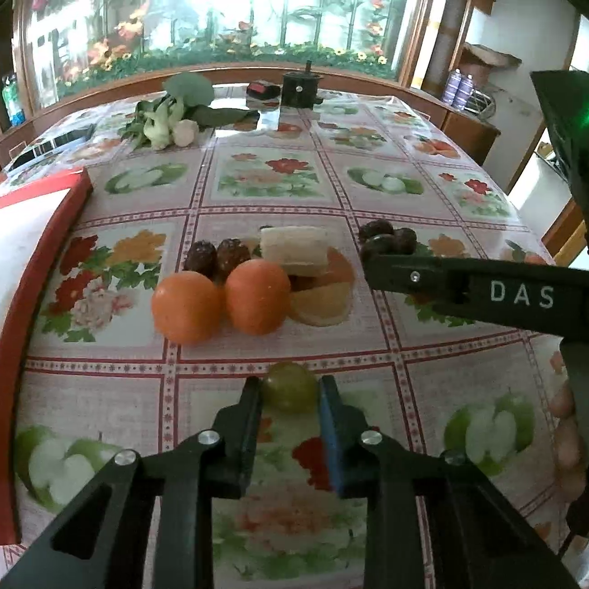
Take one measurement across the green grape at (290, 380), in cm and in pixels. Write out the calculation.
Physical size ≈ 2.3 cm
Opposite edges: (290, 361), (290, 412)
Size in pixels = 412 − 361 = 51 px
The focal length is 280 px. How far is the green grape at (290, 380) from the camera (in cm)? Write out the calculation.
Distance = focal length × physical size ÷ size in pixels = 280 × 2.3 ÷ 51 = 12.6 cm
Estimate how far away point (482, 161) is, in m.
1.123
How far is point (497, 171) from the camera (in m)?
1.032
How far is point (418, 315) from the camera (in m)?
0.164
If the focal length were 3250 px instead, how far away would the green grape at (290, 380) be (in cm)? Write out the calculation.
Distance = focal length × physical size ÷ size in pixels = 3250 × 2.3 ÷ 51 = 146.6 cm
